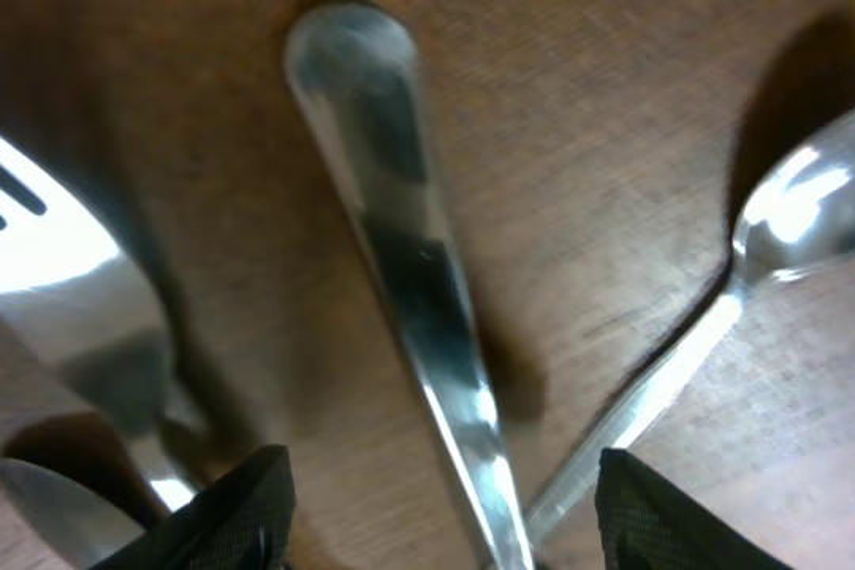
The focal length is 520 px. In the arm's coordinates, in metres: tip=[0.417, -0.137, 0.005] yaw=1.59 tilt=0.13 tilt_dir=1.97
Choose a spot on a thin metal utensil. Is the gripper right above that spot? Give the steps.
Thin metal utensil: at (26, 246)
Going straight down, the gripper lands at: (431, 433)
Offset right in the image ≈ -0.065 m
Offset up in the image ≈ 0.042 m
Image right, in the arm's axes = (cos(yaw), sin(yaw)) = (cos(1.59), sin(1.59)) = (-0.019, 1.000)
Image up, in the arm's axes = (-sin(yaw), cos(yaw)) = (-1.000, -0.019)
Move = offset right * image right + offset up * image up = -0.065 * (-0.019, 1.000) + 0.042 * (-1.000, -0.019) = (-0.041, -0.066) m
Target = tip + move = (0.417, -0.137) + (-0.041, -0.066) = (0.376, -0.203) m
Length of the move = sqrt((-0.041)^2 + (-0.066)^2) = 0.078 m
Lined up (within 0.02 m)? 0.078 >= 0.02, so no
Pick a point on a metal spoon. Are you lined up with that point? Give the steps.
Metal spoon: at (79, 523)
Going straight down, the gripper lands at: (431, 433)
Offset right in the image ≈ -0.072 m
Offset up in the image ≈ -0.018 m
Image right, in the arm's axes = (cos(yaw), sin(yaw)) = (cos(1.59), sin(1.59)) = (-0.019, 1.000)
Image up, in the arm's axes = (-sin(yaw), cos(yaw)) = (-1.000, -0.019)
Move = offset right * image right + offset up * image up = -0.072 * (-0.019, 1.000) + (-0.018) * (-1.000, -0.019) = (0.019, -0.072) m
Target = tip + move = (0.417, -0.137) + (0.019, -0.072) = (0.436, -0.209) m
Length of the move = sqrt(0.019^2 + (-0.072)^2) = 0.074 m
Lined up (within 0.02 m)? 0.074 >= 0.02, so no
